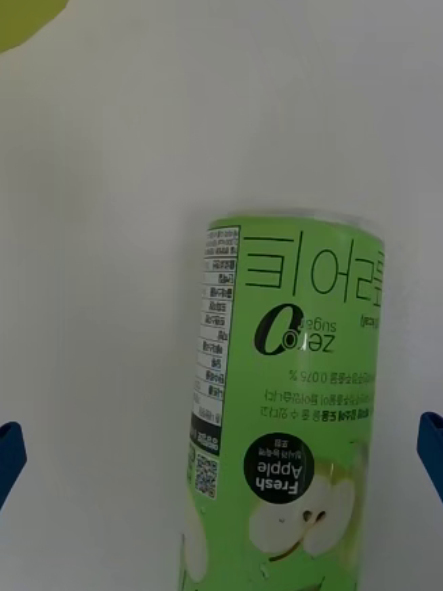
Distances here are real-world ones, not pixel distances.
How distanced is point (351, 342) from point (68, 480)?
138 mm

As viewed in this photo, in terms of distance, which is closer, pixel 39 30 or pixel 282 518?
pixel 282 518

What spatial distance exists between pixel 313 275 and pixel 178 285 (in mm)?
80

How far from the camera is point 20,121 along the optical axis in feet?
0.772

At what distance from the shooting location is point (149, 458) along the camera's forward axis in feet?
0.741

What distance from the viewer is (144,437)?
22.6 cm

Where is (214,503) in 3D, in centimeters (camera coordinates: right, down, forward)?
(-0.2, 6.6, 17.0)

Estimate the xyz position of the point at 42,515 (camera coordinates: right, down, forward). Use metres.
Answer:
(-0.076, 0.094, 0.228)

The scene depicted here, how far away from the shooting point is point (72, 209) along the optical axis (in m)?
0.232

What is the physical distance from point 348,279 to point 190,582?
4.38 inches

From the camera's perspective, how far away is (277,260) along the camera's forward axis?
164mm

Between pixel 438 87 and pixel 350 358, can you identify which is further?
pixel 438 87

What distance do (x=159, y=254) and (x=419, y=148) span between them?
4.67 inches

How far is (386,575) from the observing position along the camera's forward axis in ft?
0.712

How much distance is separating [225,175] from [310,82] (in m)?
0.055

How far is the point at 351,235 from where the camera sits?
0.545ft

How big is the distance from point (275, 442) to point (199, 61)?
0.164 metres

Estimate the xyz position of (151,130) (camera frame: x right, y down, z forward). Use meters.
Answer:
(-0.031, -0.072, 0.231)

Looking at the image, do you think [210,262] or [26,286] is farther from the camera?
[26,286]

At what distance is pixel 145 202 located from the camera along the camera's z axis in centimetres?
23.0

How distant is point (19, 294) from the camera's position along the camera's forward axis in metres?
0.233
